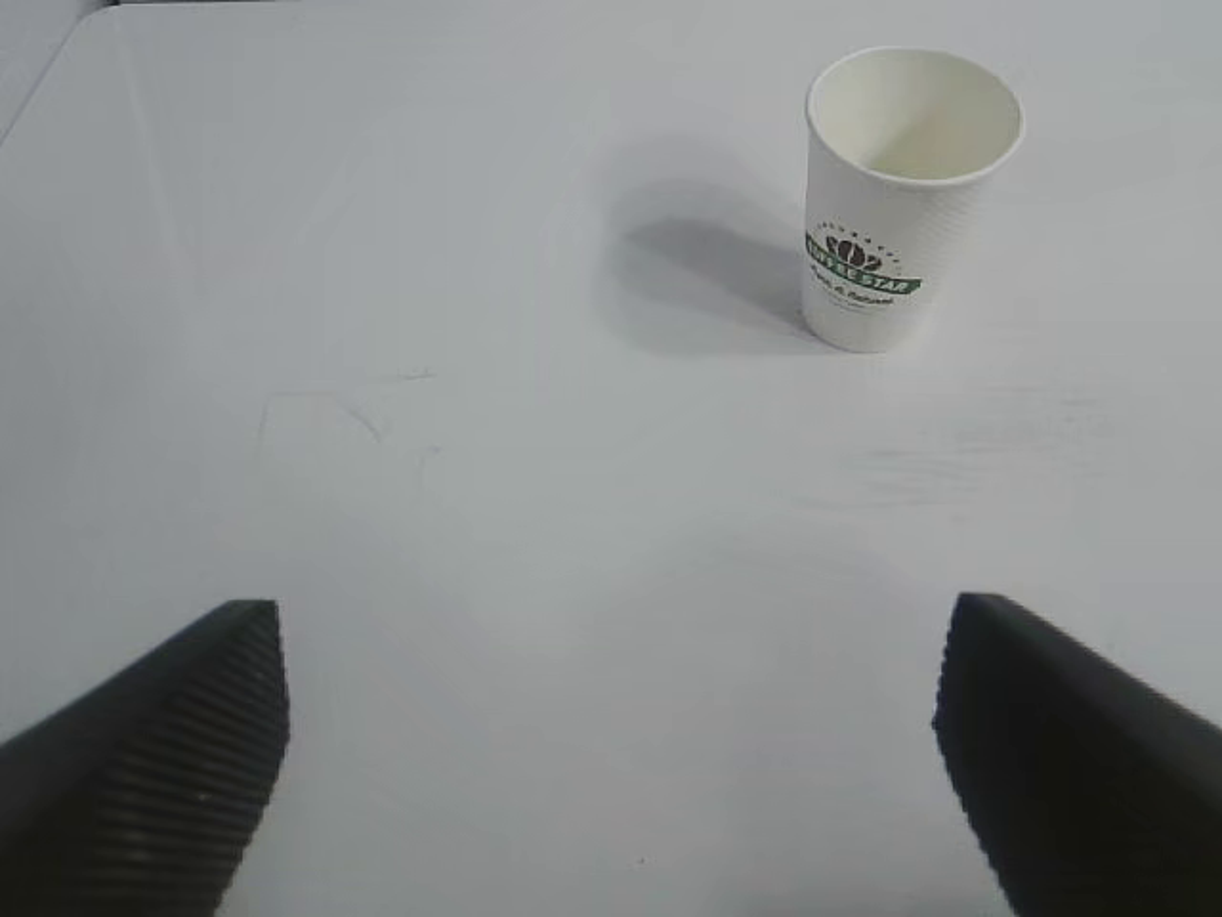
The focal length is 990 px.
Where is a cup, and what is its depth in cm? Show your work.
Position in the image: (913, 125)
Opposite edges: (912, 332), (915, 51)
Span in pixels = √((915 - 912)² + (332 - 51)²) = 281 px
Actual span ≈ 12.4 cm
Distance = focal length × actual span / span in pixels = 990 × 12.4 / 281 = 43.7 cm
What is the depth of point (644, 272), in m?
0.516
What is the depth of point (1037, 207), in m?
0.537
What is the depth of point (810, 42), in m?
0.626
